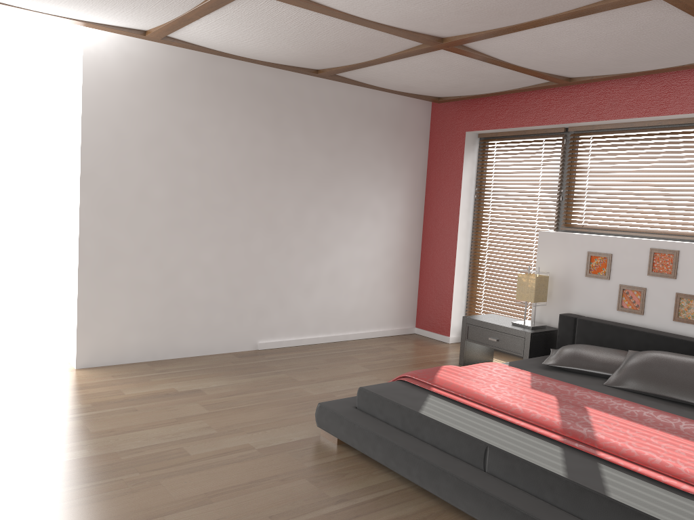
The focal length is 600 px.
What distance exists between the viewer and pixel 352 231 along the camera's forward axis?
578cm

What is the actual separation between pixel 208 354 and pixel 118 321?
81 centimetres

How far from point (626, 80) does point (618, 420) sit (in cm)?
284

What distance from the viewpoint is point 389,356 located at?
17.5ft

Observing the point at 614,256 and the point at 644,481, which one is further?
the point at 614,256

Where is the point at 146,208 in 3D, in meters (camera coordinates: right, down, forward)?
(-1.53, -0.39, 4.57)

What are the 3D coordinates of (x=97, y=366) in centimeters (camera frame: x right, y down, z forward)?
(-186, 80, 448)

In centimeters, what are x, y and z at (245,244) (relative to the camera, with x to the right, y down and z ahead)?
(-86, -13, 511)

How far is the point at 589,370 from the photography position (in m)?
3.86

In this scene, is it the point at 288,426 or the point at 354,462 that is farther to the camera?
the point at 288,426

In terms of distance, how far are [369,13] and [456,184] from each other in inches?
116

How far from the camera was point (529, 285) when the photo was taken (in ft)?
15.8

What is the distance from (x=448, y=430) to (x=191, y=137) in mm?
3105

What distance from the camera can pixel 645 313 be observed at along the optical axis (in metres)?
4.37

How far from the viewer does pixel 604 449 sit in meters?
2.56

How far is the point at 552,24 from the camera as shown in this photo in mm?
3291

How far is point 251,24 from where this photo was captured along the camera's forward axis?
356 cm

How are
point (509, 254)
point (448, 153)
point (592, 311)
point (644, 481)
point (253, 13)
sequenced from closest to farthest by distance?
point (644, 481), point (253, 13), point (592, 311), point (509, 254), point (448, 153)

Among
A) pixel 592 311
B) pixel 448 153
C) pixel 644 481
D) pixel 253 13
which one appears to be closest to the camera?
pixel 644 481

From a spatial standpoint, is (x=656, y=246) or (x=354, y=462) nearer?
(x=354, y=462)

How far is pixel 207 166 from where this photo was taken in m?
4.83

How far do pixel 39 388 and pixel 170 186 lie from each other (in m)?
1.71

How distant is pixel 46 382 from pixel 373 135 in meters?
3.52
